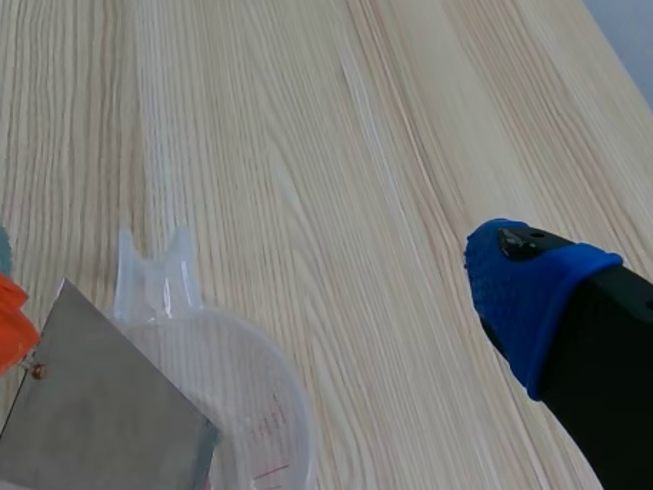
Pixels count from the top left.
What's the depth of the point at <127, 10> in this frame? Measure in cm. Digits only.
36.0
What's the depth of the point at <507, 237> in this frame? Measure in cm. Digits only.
10.3
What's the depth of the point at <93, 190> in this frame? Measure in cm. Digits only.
29.4
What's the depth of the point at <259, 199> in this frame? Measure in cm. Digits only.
31.9
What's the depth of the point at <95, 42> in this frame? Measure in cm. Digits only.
34.1
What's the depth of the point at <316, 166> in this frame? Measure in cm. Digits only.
34.0
